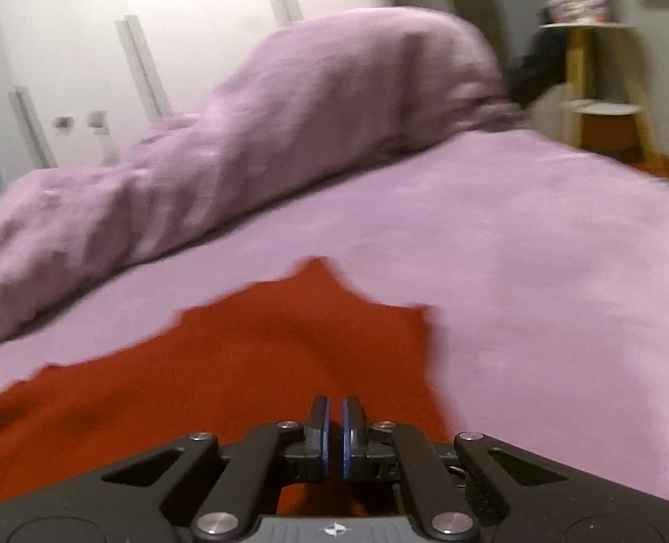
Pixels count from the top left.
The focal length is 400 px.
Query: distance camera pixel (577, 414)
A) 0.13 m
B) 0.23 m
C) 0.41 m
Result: A)
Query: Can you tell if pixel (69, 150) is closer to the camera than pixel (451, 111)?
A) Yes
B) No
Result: B)
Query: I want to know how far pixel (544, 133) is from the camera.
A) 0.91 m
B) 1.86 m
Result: B)
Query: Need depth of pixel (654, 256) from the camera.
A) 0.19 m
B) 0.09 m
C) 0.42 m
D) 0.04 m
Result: A)
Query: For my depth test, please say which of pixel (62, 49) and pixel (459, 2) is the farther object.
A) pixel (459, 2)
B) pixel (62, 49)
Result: A)
